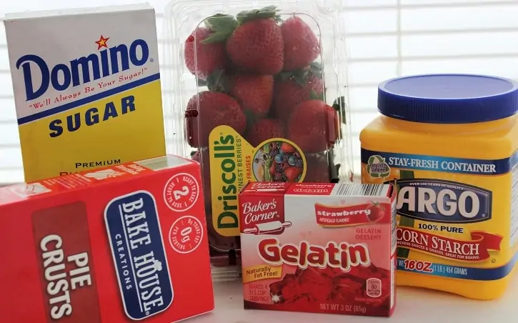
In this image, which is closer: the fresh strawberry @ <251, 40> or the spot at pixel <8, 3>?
The fresh strawberry @ <251, 40>.

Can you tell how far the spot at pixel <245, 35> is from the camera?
About 62.0 cm.

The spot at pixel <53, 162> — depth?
About 61.5 cm.

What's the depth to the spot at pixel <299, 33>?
About 62.6 cm.

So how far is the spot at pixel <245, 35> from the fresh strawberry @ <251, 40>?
About 0.5 cm.

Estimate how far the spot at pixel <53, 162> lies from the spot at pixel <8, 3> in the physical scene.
About 20.3 cm.

